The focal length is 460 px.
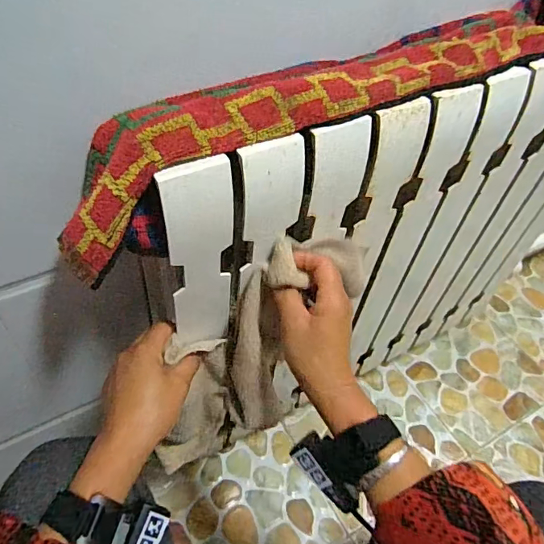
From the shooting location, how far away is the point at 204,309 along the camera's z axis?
1.477 ft

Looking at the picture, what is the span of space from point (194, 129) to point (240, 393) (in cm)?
28.9

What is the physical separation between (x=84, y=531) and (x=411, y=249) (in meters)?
0.47

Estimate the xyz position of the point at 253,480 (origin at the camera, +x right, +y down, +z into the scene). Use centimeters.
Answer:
(-4.1, 38.2, 88.0)

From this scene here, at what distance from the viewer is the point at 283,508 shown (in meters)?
0.86

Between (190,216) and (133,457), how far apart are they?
8.08 inches

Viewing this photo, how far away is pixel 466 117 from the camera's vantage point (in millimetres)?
464

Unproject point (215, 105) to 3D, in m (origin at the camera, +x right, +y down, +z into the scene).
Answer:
(-0.045, -0.130, 0.347)

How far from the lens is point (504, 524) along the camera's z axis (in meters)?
0.36

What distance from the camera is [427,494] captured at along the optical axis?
373 millimetres

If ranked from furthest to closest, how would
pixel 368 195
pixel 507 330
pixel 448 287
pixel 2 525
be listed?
pixel 507 330 → pixel 448 287 → pixel 368 195 → pixel 2 525

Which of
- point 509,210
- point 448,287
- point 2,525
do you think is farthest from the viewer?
point 448,287

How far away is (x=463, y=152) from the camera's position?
50.3cm

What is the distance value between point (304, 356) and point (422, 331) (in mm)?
552

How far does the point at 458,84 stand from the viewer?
445 mm

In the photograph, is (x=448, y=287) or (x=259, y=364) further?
(x=448, y=287)

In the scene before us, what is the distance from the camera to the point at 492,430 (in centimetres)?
100.6

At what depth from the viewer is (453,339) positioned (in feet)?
3.66

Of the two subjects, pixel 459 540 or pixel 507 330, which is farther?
pixel 507 330

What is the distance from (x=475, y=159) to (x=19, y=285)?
500mm

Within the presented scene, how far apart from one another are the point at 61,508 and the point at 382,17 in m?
0.52

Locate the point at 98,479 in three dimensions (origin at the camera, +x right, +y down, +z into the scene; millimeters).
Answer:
(-141, 165, 369)

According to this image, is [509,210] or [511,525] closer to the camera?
[511,525]
